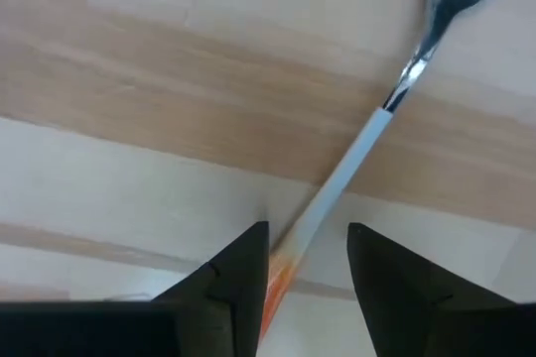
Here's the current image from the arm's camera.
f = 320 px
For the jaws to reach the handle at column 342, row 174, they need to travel 1.2cm to the right, 1.8cm up and 1.3cm forward.
